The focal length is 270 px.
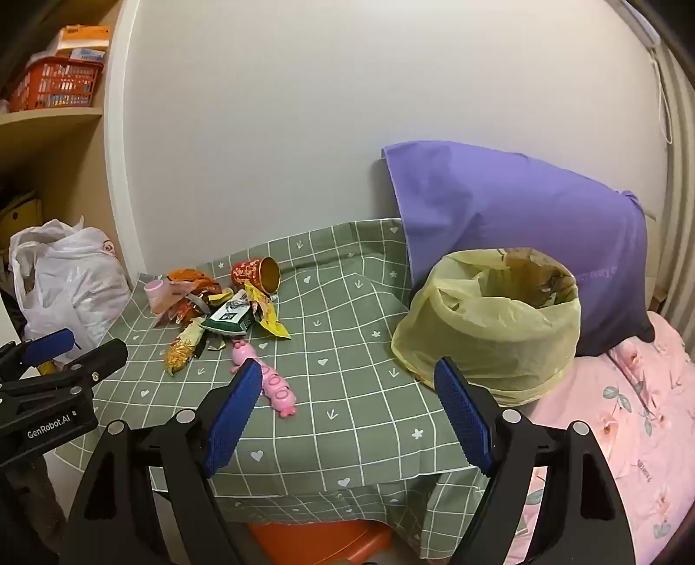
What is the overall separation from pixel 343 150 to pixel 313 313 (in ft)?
1.07

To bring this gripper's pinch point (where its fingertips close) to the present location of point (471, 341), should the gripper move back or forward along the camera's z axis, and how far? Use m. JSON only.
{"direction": "forward", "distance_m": 0.131}

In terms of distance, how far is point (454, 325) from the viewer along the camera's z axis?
27.7 cm

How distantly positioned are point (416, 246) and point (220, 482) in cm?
48.8

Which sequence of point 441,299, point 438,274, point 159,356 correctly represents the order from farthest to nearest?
1. point 159,356
2. point 438,274
3. point 441,299

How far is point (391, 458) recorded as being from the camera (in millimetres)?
270

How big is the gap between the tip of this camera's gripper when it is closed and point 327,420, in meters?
0.20

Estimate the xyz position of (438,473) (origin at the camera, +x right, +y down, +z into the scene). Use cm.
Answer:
(11.6, 23.1, 27.2)

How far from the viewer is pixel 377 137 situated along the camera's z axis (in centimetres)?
48.0

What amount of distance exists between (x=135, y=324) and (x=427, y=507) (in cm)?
65.5

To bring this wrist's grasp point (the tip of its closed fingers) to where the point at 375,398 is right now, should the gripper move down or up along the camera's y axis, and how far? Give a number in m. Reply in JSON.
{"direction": "down", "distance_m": 0.099}

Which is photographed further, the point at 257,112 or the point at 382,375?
the point at 257,112

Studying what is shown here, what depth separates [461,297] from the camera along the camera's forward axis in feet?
1.02

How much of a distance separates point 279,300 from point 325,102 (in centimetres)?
41.1

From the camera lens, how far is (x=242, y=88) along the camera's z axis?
0.39 meters

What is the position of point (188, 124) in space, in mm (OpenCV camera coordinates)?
(-327, -346, 400)

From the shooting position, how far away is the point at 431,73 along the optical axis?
1.348 ft

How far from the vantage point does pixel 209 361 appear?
0.38m

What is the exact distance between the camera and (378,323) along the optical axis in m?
0.45

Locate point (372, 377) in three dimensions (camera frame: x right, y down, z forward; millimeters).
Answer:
(34, 116, 354)

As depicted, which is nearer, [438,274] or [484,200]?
[438,274]

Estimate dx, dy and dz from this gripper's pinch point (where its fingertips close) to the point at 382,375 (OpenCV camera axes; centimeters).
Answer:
(4.7, 7.8, 22.5)

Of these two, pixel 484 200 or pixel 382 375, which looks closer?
pixel 382 375

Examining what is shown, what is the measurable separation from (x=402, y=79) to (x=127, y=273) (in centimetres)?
74.8

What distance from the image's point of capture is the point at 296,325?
18.37 inches

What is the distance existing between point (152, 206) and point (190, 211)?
10.5 cm

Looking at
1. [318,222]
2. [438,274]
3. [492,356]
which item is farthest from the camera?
[318,222]
